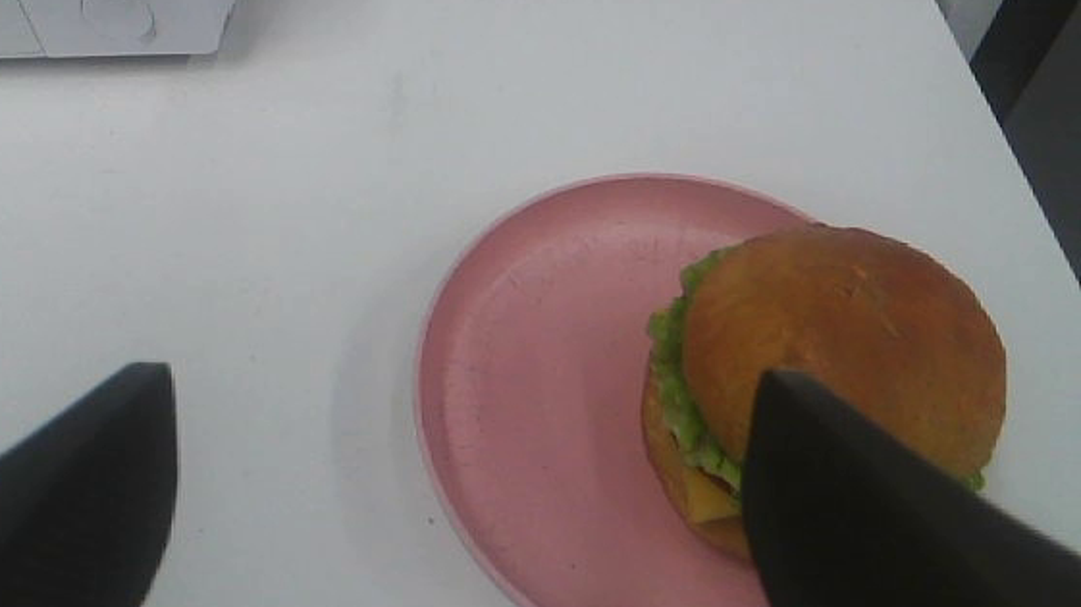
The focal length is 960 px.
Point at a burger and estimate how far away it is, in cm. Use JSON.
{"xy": [846, 307], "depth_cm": 28.8}
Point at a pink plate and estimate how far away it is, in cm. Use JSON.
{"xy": [534, 345], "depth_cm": 40.1}
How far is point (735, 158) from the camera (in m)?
0.478
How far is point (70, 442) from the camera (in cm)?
9.7
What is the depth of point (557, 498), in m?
0.362
